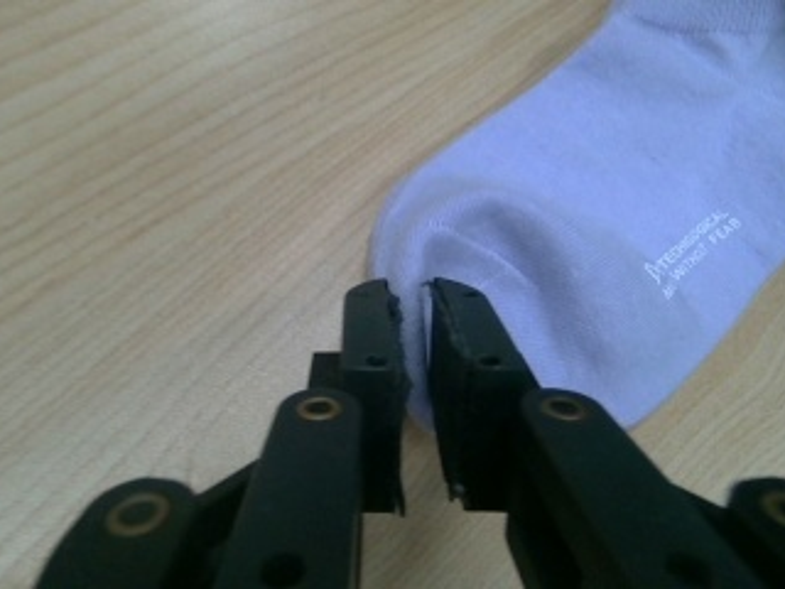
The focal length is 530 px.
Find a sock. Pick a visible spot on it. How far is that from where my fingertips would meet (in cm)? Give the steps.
Where the fingertips would meet: pixel (401, 330), depth ≈ 11.4 cm
Sock: pixel (616, 207), depth ≈ 13.7 cm
Forward = object depth − fingertip depth = 13.7 − 11.4 = 2.3 cm
Right of the fingertips ≈ 5.8 cm
Down from the fingertips ≈ -3.0 cm
Straight-line distance = √(forward² + right² + down²) = √(2.3² + 5.8² + (-3.0)²) = 6.9 cm
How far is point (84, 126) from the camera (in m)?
0.139
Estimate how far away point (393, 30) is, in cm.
16.6
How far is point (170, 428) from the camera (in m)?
0.114
